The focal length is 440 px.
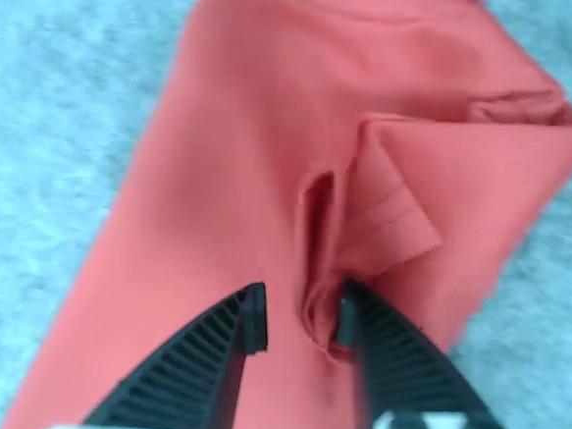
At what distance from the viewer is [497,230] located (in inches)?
4.81

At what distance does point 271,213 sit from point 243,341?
0.154 ft

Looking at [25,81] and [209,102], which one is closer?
[209,102]

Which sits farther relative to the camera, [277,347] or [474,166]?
[277,347]

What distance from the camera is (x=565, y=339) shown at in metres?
0.142

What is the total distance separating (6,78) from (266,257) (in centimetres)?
13.0

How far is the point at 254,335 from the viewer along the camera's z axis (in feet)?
0.394

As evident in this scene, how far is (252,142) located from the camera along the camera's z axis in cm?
14.9

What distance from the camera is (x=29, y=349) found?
0.617 feet

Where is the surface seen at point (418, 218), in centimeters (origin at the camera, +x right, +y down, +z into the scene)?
(3.8, 0.1, 12.6)

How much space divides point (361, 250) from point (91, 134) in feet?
0.375

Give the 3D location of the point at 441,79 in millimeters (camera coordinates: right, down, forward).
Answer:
(44, -39, 127)

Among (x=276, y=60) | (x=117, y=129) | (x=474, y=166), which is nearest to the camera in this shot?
(x=474, y=166)

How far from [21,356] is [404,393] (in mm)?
173

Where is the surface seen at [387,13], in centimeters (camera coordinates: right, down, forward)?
(3.0, -5.9, 13.1)

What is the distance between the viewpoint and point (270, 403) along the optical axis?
0.153 meters

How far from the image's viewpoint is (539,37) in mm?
139

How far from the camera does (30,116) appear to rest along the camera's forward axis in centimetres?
17.9

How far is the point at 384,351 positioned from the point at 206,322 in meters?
0.045

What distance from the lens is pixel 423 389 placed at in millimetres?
85

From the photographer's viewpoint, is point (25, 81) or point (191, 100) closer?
point (191, 100)

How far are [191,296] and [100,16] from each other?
0.111 m

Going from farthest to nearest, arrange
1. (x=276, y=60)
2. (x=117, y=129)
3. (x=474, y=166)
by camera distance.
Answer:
(x=117, y=129) > (x=276, y=60) > (x=474, y=166)
